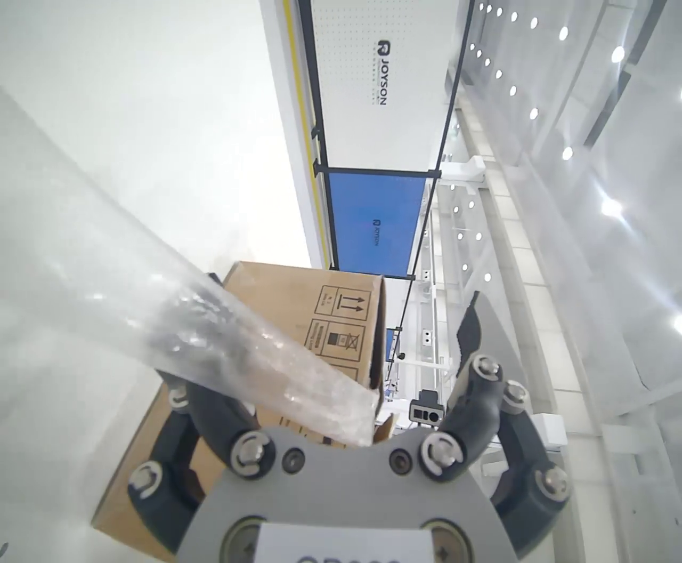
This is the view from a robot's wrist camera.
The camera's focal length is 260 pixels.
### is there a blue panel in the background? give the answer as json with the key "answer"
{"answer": "yes"}

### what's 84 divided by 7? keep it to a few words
it's 12

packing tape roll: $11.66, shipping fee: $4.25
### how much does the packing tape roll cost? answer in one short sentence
the packing tape roll costs $11.66.

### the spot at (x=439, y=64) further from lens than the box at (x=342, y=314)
yep

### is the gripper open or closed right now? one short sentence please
the gripper is open, with its fingers spread apart.

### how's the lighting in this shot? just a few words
bright, with a washed-out white area

